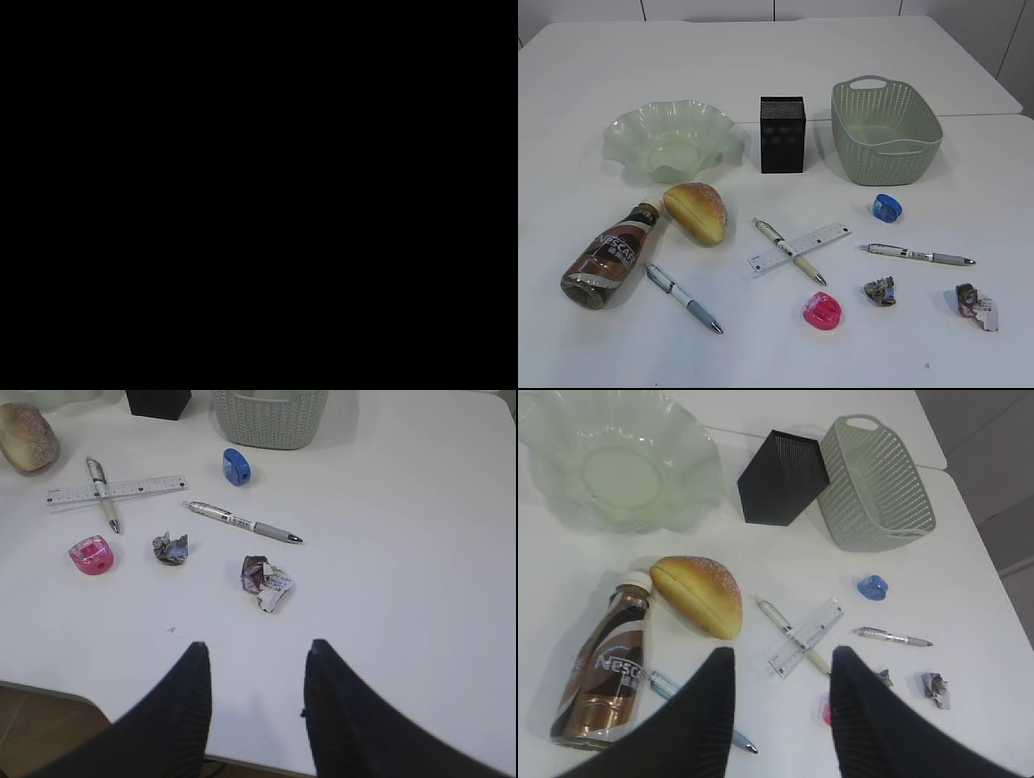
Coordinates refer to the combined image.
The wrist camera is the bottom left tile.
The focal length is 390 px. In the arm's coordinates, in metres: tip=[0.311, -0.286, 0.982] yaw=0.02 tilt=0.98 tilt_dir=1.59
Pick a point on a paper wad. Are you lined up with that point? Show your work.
Paper wad: pixel (265, 580)
Going straight down, the gripper lands at: (251, 750)
Error right in the picture ≈ 0.015 m
Error up in the picture ≈ 0.153 m
Picture right, in the arm's axes = (cos(yaw), sin(yaw)) = (cos(0.02), sin(0.02)) = (1.000, 0.020)
Picture up, in the arm's axes = (-sin(yaw), cos(yaw)) = (-0.020, 1.000)
Move = error right × picture right + error up × picture up = 0.015 × (1.000, 0.020) + 0.153 × (-0.020, 1.000) = (0.012, 0.153) m
Target = tip + move = (0.311, -0.286) + (0.012, 0.153) = (0.323, -0.133) m
Length of the move = √(0.012² + 0.153²) = 0.153 m
Lined up (within 0.02 m)? 0.153 ≥ 0.02, so no
